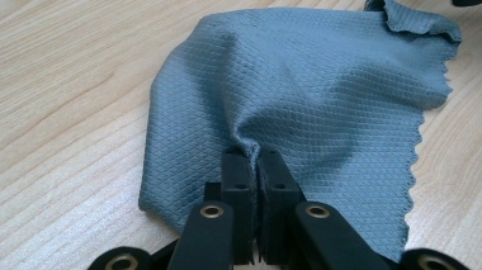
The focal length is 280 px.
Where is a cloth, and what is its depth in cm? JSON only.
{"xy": [311, 84], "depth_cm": 11.8}
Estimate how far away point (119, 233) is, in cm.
11.4
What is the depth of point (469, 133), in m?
0.149
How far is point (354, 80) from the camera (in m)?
0.128
